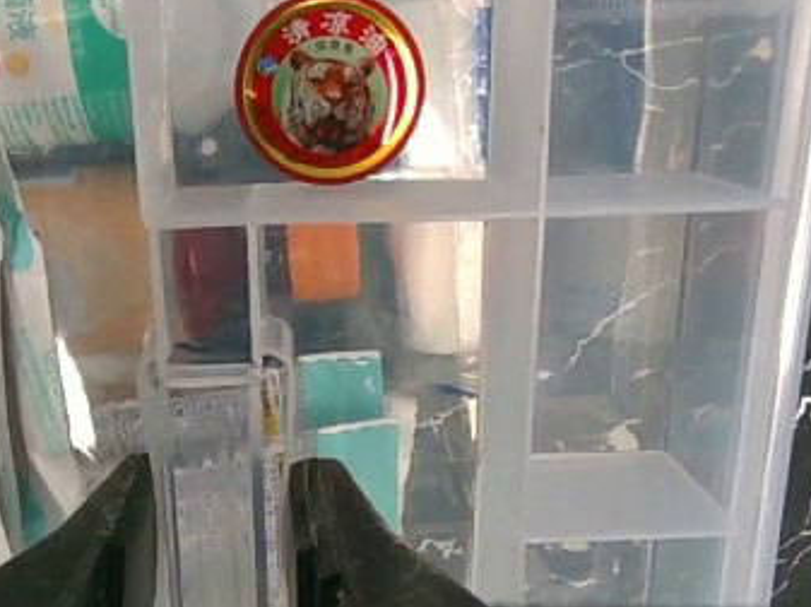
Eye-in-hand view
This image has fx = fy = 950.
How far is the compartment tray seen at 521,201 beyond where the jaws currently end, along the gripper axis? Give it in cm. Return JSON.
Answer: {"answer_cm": 1.7}
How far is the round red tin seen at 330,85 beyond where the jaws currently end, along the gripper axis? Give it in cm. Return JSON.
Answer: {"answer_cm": 2.7}
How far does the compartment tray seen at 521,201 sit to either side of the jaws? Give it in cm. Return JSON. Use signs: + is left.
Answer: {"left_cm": -4.1}
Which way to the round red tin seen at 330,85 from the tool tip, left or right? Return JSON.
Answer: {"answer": "right"}
